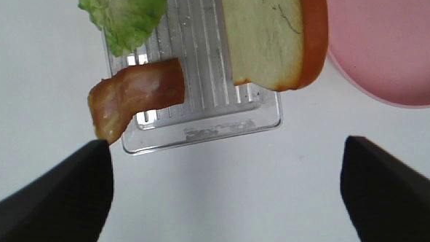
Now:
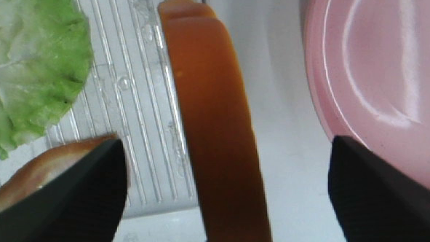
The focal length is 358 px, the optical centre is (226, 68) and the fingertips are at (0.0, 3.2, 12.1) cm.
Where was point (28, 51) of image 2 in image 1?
out of view
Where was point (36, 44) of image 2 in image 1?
out of view
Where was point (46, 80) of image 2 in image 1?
[137, 13]
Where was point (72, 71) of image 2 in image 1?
[152, 10]
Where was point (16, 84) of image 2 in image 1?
[120, 13]
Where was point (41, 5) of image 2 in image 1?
out of view
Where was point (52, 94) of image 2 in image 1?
[139, 24]
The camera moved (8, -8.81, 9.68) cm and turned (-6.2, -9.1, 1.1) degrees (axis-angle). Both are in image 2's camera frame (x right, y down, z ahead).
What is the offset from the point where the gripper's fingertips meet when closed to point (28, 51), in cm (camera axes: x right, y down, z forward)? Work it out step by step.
Same point in image 1: out of view, so can't triangulate
Depth ~ 21.2 cm
Right of the camera = (x - centre x) * depth / focal length = (28 - 226) * 21.2 / 358 = -11.7 cm
Down from the camera = (y - centre y) * depth / focal length = (51 - 68) * 21.2 / 358 = -1.0 cm
From the fingertips = (right, down, depth) - fingertips = (-11.7, -1.0, 21.2) - (0.0, 3.2, 12.1) = (-11.7, -4.2, 9.1) cm
If I closed now, would that point be between the fingertips? no
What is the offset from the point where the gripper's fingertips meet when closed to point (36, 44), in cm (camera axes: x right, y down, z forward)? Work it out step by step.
Same point in image 1: out of view, so can't triangulate
Depth ~ 21.4 cm
Right of the camera ~ -11.2 cm
Down from the camera ~ -1.5 cm
From the fingertips = (right, down, depth) - fingertips = (-11.2, -1.5, 21.4) - (0.0, 3.2, 12.1) = (-11.2, -4.7, 9.3) cm
If I closed now, would that point be between the fingertips? no
